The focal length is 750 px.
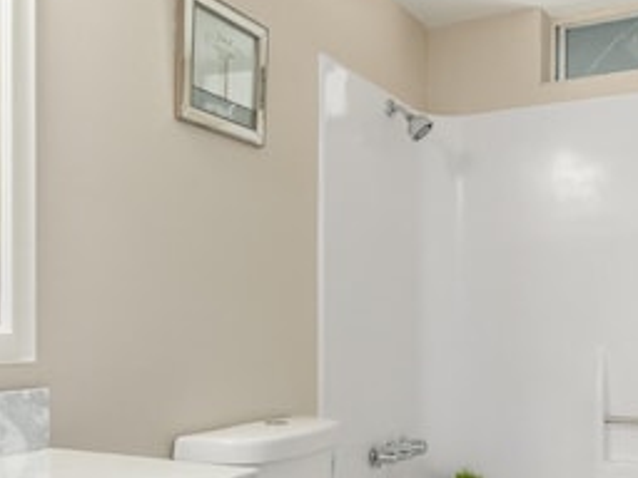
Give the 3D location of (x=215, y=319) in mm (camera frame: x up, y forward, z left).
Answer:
(-211, 1919, 256)

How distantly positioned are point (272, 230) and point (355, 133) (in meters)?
0.60

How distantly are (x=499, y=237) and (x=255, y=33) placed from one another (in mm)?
1327

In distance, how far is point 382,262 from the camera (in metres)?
2.71

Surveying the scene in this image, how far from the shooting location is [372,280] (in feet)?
8.66

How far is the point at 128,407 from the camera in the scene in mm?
1643

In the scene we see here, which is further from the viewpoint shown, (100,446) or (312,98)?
(312,98)

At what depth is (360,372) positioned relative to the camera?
253 cm

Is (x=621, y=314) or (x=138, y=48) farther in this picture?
(x=621, y=314)

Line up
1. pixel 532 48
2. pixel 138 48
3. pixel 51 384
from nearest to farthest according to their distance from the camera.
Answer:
pixel 51 384, pixel 138 48, pixel 532 48

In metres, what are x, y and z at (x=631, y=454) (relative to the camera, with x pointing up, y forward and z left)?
(-0.78, 2.54, -1.13)

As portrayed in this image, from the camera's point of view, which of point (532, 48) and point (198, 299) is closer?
point (198, 299)

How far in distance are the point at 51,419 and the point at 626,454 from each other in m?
2.00

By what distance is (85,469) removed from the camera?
1.25 meters

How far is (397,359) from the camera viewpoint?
2.77 meters

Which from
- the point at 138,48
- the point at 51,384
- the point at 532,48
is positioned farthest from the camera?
the point at 532,48

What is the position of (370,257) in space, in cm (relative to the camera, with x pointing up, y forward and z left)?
(-7, 263, -19)

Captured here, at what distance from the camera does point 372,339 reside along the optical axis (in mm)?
2622

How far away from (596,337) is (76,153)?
194 centimetres

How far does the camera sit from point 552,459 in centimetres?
269

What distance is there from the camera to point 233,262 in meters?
2.00

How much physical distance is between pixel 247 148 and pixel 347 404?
3.00 ft

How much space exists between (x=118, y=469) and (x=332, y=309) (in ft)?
4.00
